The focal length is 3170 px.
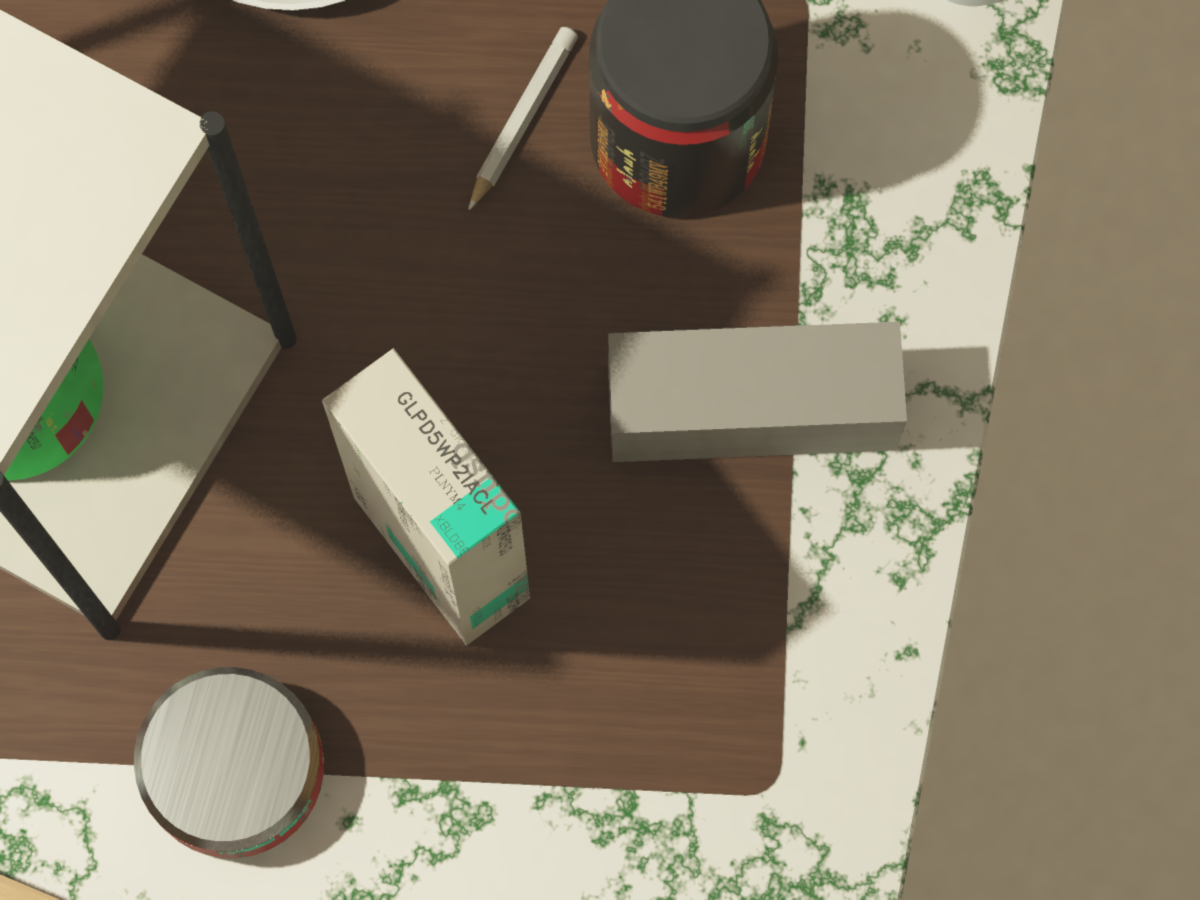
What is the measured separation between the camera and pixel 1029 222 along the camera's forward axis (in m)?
2.370

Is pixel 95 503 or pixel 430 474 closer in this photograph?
pixel 430 474

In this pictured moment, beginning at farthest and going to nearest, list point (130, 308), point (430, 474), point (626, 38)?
point (130, 308), point (626, 38), point (430, 474)

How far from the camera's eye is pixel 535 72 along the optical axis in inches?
61.41

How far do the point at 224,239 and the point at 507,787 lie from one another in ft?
0.993

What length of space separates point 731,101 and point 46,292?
1.153 ft

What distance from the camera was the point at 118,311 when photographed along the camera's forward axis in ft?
4.991

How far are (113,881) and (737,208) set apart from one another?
1.442ft

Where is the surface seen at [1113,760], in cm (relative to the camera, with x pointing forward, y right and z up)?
(227.0, 36.8, -22.3)

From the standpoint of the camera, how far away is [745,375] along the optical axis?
4.822 ft

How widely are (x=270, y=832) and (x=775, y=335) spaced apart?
0.326 meters

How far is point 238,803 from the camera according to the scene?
4.728 feet

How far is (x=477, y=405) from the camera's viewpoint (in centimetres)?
152.3

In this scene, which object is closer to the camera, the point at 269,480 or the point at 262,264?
the point at 262,264

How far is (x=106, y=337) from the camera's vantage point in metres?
1.518

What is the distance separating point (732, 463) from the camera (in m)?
1.516

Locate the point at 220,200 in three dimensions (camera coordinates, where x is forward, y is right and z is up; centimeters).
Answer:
(154.9, -18.6, 12.2)

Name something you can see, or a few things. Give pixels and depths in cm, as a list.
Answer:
- jar (681,100): 142.3 cm
- box (430,496): 132.6 cm
